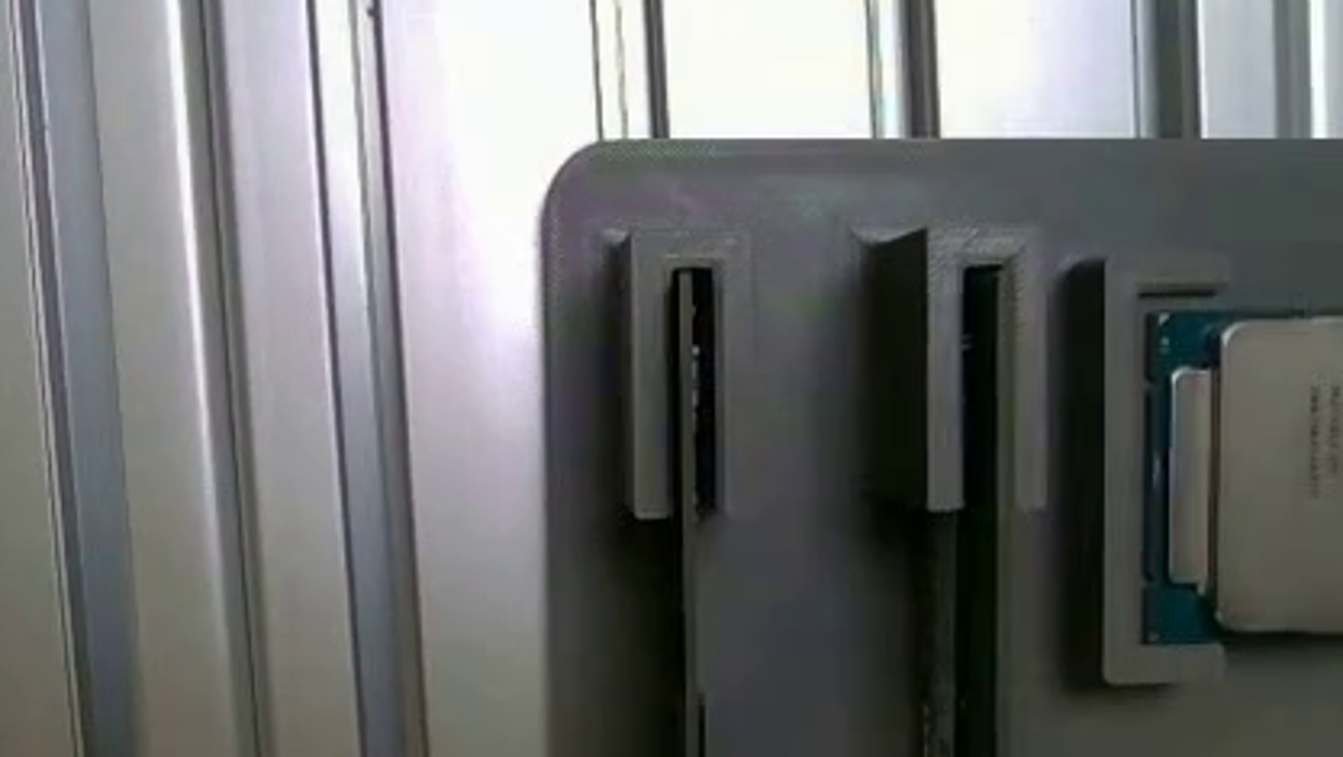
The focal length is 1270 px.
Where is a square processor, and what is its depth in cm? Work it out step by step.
Pixel: (1331, 449)
Edge pixels: (1331, 315), (1335, 634)
Apparent size = √((1335 - 1331)² + (634 - 315)²) = 319 px
True size ≈ 4.2 cm
Depth = focal length · true size / apparent size = 1270 · 4.2 / 319 = 16.7 cm
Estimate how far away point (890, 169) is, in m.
0.174
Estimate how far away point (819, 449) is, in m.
0.175
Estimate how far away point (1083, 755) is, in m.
0.179
